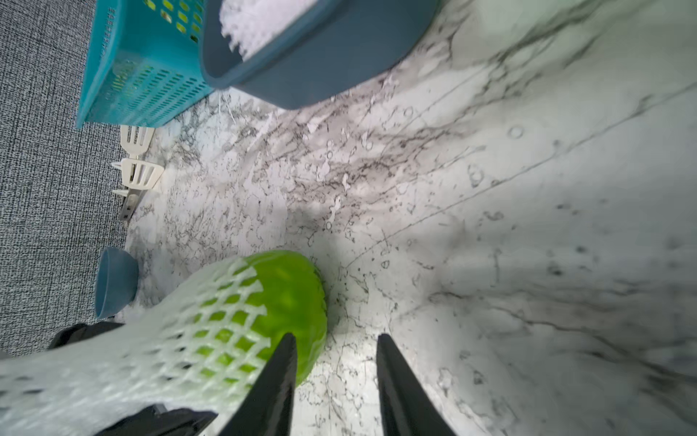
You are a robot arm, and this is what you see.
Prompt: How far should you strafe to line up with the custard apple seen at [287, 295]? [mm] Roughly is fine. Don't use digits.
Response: Twenty-eight millimetres to the left.

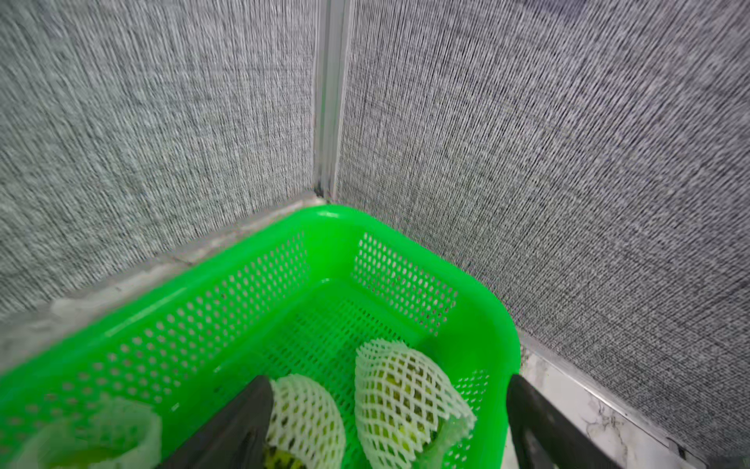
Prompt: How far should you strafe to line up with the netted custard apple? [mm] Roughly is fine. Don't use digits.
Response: Thirteen millimetres to the right.

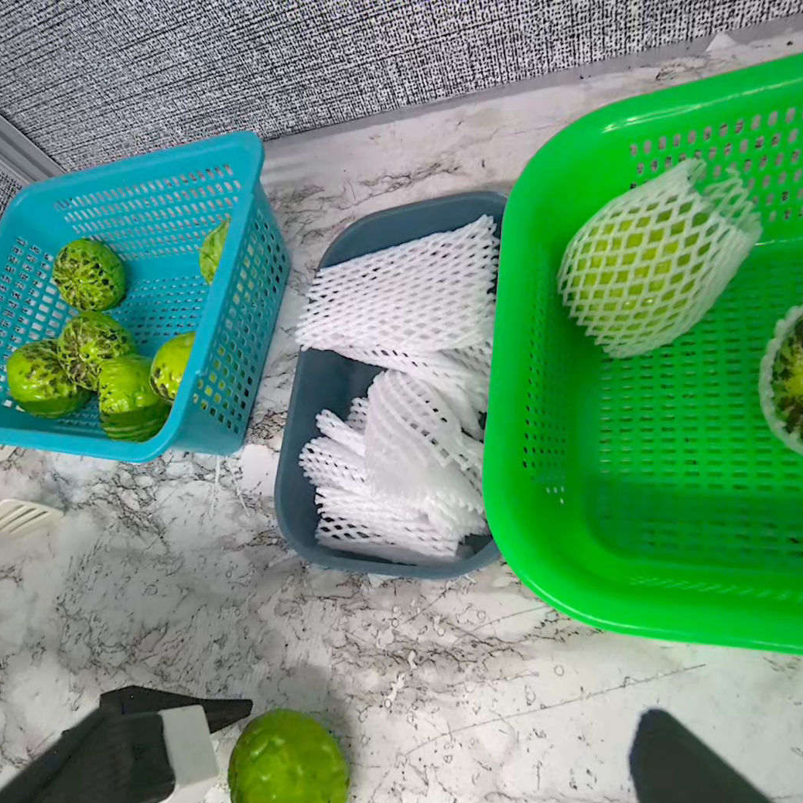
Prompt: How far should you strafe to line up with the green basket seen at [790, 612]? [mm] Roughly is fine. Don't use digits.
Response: One hundred fifty-five millimetres to the right.

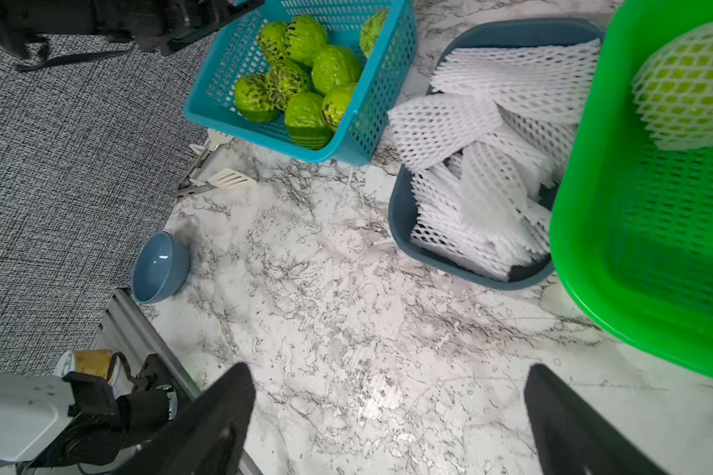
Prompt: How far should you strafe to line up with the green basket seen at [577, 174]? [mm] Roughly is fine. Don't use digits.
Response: One hundred thirty millimetres to the right.

